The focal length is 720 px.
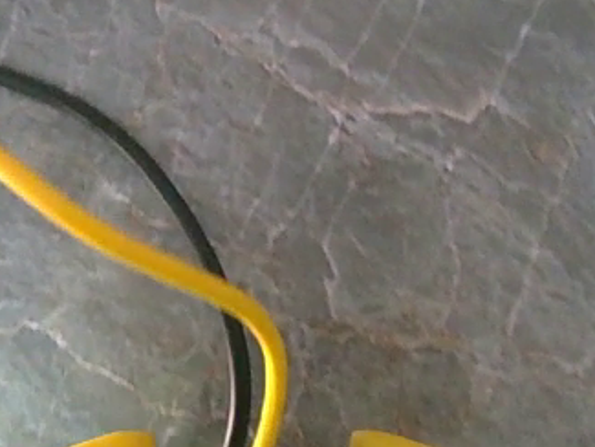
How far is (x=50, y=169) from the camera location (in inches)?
4.53

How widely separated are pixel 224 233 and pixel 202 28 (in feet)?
0.109

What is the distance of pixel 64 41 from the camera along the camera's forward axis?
114 mm

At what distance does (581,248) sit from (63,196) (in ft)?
0.270

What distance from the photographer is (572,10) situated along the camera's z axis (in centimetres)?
11.2

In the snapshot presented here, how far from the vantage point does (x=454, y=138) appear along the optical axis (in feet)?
0.372

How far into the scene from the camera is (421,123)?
11.3cm

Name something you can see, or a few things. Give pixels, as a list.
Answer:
- yellow cable (24, 174)

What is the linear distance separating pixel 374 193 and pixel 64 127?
5.1 centimetres

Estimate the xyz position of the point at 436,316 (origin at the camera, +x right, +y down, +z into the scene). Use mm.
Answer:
(22, 14, 115)

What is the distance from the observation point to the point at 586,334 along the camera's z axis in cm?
11.4

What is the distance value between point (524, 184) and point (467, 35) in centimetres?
2.5

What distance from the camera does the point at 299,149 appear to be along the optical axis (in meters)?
0.114

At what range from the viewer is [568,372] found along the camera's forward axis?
0.115 metres

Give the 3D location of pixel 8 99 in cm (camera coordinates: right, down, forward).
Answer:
(-4.8, -2.0, 11.5)
